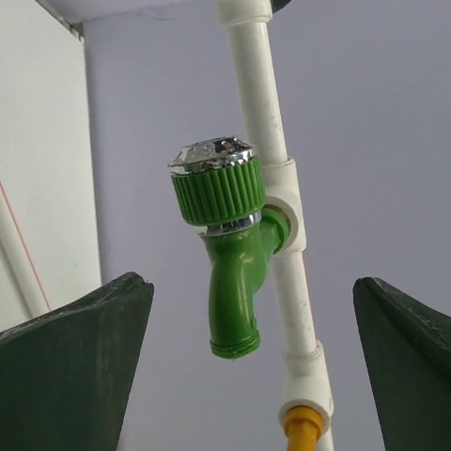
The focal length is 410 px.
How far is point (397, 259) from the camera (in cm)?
66.5
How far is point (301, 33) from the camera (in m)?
0.737
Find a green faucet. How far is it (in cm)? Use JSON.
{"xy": [215, 169], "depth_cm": 15.9}
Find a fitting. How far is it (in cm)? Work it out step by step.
Position in the image: (303, 425)
Endpoints: (284, 428), (322, 428)
Apparent size = 322 - 284 = 38 px
True size ≈ 2.7 cm
Distance from the camera = focal length * true size / apparent size = 410 * 2.7 / 38 = 29.1 cm
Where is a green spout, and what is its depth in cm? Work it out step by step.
Position in the image: (242, 249)
Endpoints: (245, 229), (254, 351)
Apparent size = sqrt((254 - 245)^2 + (351 - 229)^2) = 122 px
True size ≈ 4.9 cm
Distance from the camera = focal length * true size / apparent size = 410 * 4.9 / 122 = 16.5 cm
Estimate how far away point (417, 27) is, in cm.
70.0
